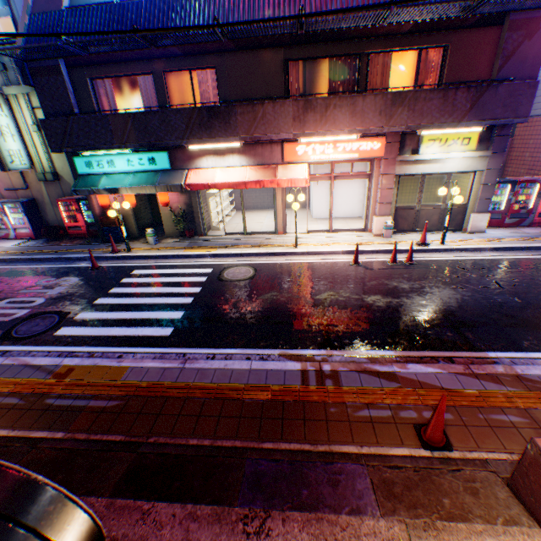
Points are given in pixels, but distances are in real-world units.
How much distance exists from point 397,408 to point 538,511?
5.74 feet

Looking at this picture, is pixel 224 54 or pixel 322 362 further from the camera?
pixel 224 54

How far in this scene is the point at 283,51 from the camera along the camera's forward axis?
33.0 feet

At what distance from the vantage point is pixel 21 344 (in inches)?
269

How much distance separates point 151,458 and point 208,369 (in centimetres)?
178

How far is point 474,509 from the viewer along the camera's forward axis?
3.00 m

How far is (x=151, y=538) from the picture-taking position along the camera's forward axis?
2895 millimetres

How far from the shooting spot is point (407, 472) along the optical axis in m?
3.45

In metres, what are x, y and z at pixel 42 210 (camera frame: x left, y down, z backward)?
(12.85, -3.36, -15.26)

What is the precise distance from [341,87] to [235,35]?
4355 mm

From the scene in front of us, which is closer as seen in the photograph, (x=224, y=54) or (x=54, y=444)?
(x=54, y=444)

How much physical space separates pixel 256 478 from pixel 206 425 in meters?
1.20

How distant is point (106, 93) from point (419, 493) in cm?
1565

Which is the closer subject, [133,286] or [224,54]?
[133,286]

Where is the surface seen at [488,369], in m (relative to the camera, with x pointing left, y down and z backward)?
(-4.02, 1.83, -4.99)

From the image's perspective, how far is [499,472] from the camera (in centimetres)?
345

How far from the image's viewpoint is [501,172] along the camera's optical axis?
49.8ft

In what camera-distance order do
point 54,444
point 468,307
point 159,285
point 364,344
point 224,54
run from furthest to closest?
point 224,54, point 159,285, point 468,307, point 364,344, point 54,444

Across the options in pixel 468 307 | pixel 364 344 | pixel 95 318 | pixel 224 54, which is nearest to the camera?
pixel 364 344

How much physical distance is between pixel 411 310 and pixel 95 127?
12.8 m

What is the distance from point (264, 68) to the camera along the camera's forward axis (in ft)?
33.9

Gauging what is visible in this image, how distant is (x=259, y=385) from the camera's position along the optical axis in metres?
4.96

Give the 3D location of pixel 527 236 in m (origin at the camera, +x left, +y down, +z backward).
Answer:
(-10.62, -1.41, -11.16)
